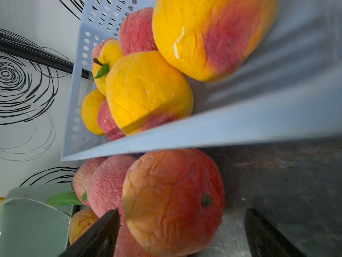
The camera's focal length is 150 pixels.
Before approaching the orange peach at (172, 194), the arm must first move 0.6 centimeters left and 2.9 centimeters up.
